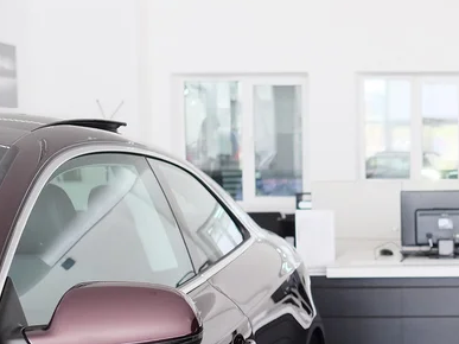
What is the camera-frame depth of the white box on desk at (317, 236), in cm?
531.2
